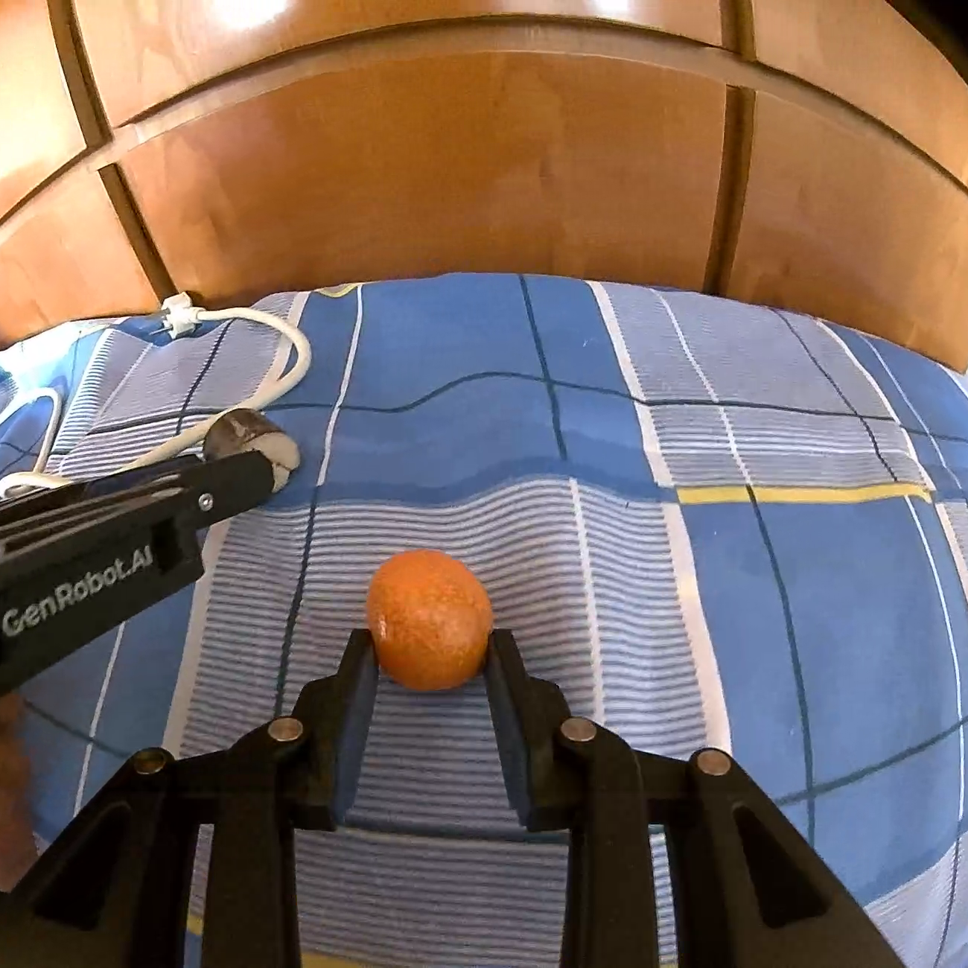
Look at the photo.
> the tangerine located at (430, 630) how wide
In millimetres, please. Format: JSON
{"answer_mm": 32}
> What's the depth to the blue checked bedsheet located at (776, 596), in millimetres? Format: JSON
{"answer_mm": 119}
